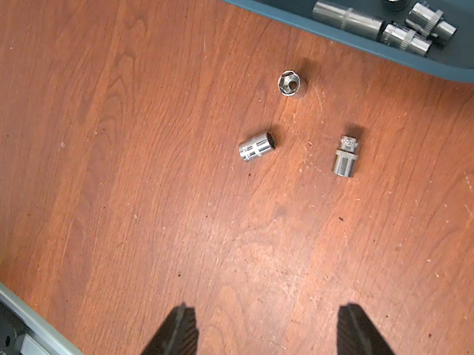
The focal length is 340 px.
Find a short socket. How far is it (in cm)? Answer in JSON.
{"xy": [252, 149], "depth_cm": 25.3}
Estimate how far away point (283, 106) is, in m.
0.26
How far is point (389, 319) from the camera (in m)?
0.23
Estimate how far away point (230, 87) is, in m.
0.27
